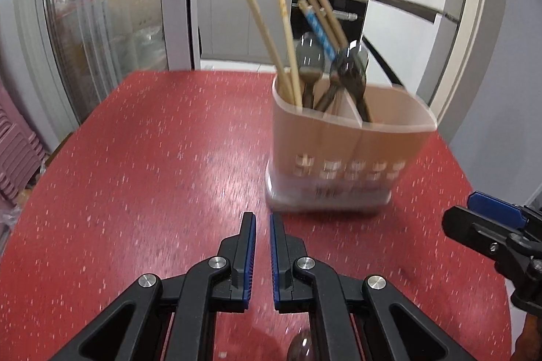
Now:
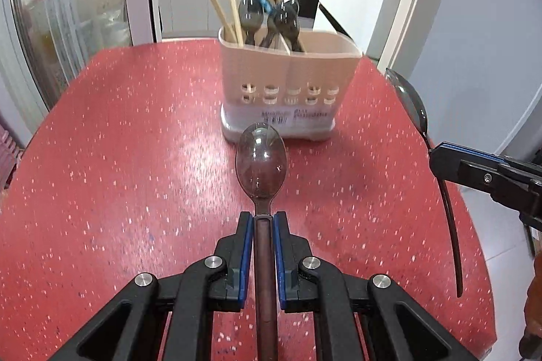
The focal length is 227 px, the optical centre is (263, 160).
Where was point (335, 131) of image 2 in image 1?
[390, 203]
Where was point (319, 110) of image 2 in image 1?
[379, 185]
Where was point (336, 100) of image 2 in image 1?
[399, 175]
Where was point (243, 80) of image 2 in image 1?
[299, 150]
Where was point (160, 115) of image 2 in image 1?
[193, 165]
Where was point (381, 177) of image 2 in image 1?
[430, 256]
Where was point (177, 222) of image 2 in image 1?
hidden
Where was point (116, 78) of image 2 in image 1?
[147, 107]
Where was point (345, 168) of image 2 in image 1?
[396, 248]
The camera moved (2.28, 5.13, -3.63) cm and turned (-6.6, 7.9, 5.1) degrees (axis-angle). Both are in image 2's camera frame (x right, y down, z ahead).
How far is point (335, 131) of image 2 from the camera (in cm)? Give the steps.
In image 1: (390, 203)
Lens distortion: too large to triangulate
Estimated depth ≈ 32.0 cm
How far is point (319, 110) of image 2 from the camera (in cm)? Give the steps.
In image 1: (379, 185)
Lens distortion: too large to triangulate
Estimated depth ≈ 26.5 cm
